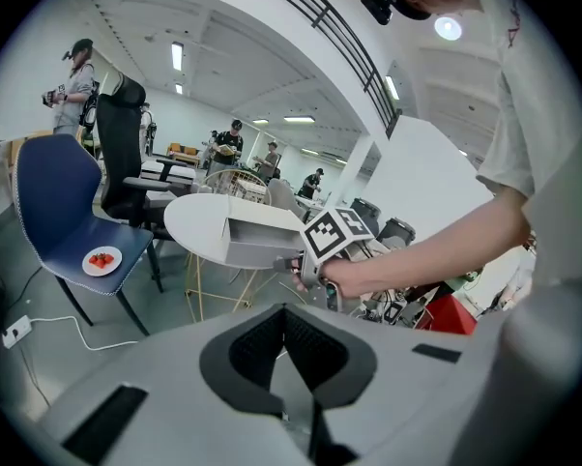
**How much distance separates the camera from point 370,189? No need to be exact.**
3.4 metres

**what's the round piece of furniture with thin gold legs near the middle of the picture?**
a white round table

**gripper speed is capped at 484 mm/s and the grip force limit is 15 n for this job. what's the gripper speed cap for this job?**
the gripper speed is capped at 484 mm/s.

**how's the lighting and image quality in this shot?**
the room is brightly lit, but the wide lens bends the view and the corners are dark.

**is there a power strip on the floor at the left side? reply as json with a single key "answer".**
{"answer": "yes"}

